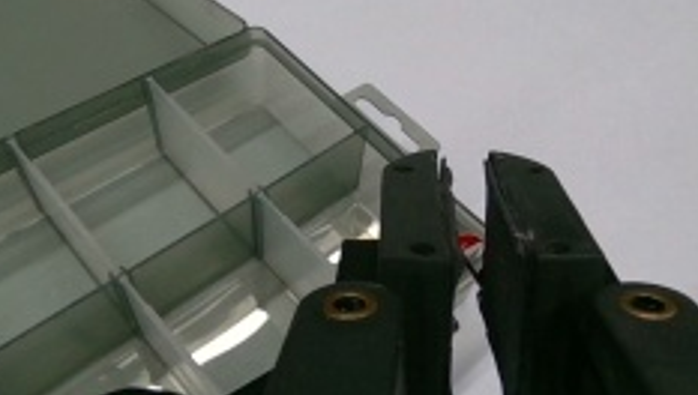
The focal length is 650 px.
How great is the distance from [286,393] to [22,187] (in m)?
0.209

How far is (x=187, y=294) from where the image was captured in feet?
0.750

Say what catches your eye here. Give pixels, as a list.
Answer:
- small red pin (468, 246)

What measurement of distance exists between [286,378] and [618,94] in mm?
298

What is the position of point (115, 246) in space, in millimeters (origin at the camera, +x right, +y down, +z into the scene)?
(-83, 18, 244)

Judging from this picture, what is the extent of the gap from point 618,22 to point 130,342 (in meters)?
0.295

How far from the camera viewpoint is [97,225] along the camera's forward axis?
0.248m

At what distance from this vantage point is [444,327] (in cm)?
8.0

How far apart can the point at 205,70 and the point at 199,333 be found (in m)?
0.100

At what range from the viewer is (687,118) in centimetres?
31.0

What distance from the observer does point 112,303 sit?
7.83 inches

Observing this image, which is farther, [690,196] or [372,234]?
[690,196]

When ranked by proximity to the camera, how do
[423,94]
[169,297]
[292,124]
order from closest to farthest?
[169,297] → [292,124] → [423,94]

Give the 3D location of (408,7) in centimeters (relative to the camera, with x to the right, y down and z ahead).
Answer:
(3.2, -9.9, 33.9)

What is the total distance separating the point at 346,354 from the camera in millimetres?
66

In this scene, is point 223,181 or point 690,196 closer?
point 223,181

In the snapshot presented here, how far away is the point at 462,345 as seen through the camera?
231 mm

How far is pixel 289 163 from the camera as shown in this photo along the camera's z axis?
0.893 ft
